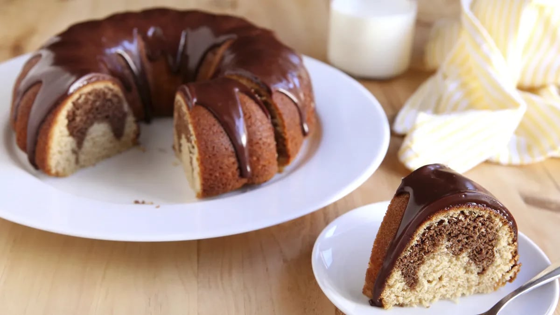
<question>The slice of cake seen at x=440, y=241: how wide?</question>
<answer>3.0 inches</answer>
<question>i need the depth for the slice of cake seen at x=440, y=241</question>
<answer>20.9 inches</answer>
